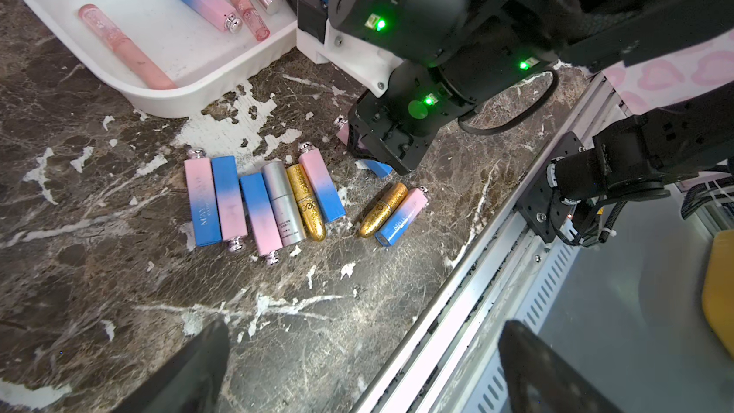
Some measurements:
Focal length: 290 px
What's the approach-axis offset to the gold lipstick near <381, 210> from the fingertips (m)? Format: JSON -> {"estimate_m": 0.20}
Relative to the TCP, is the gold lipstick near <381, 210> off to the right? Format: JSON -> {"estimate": true}
